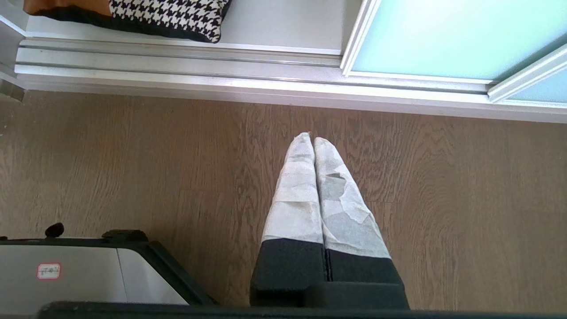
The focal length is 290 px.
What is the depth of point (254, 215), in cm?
65.1
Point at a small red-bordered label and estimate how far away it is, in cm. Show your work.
Pixel: (50, 268)
Opposite edges: (37, 271), (60, 271)
Size in the image = 60 - 37 = 23 px
Actual size ≈ 3.1 cm
Depth = focal length * actual size / size in the image = 290 * 3.1 / 23 = 39.1 cm
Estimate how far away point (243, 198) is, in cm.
65.7
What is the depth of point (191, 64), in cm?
63.4
